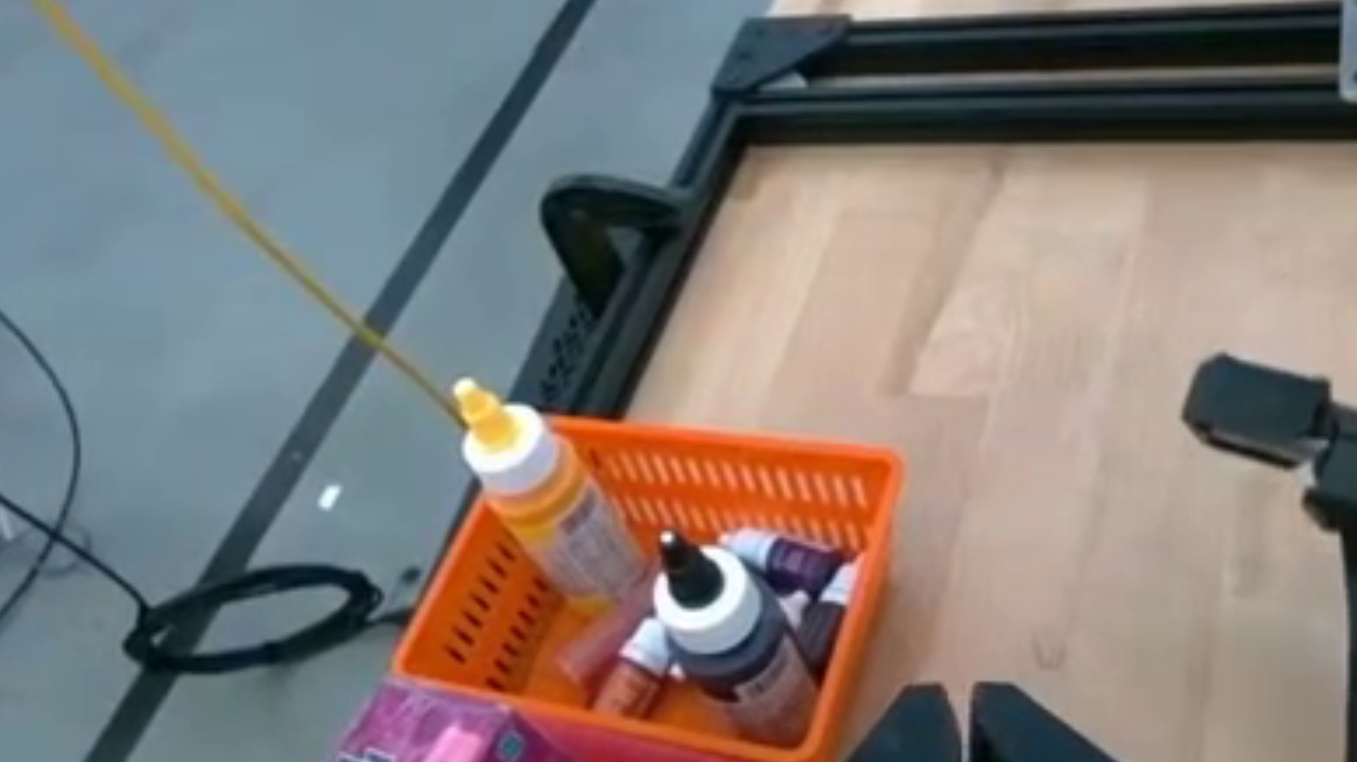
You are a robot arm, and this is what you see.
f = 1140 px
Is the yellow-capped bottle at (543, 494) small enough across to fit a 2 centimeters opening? No
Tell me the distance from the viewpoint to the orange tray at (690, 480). 41 centimeters
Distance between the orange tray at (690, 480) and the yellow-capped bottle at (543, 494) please 6 centimeters
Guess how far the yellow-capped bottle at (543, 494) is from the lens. 37 centimeters
